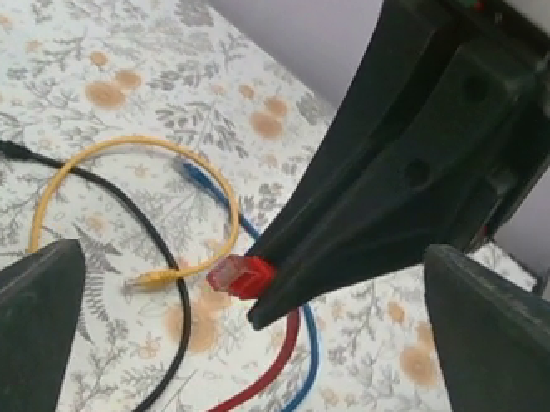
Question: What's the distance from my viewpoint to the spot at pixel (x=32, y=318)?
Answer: From the lens, the spot at pixel (x=32, y=318) is about 11.8 centimetres away.

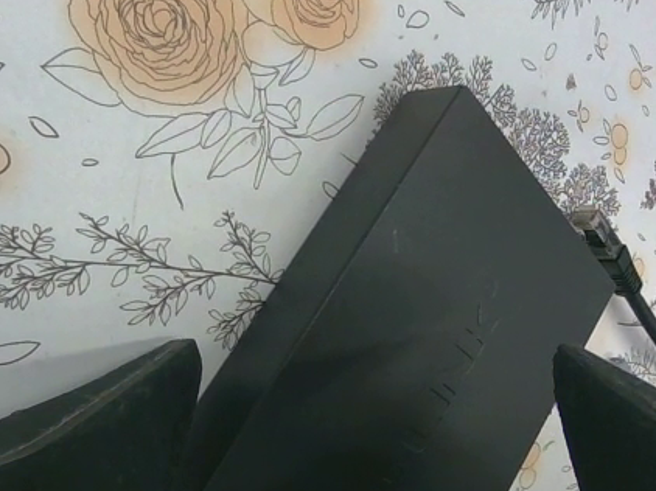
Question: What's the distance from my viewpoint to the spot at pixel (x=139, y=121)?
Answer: From the lens, the spot at pixel (x=139, y=121) is about 14.2 centimetres away.

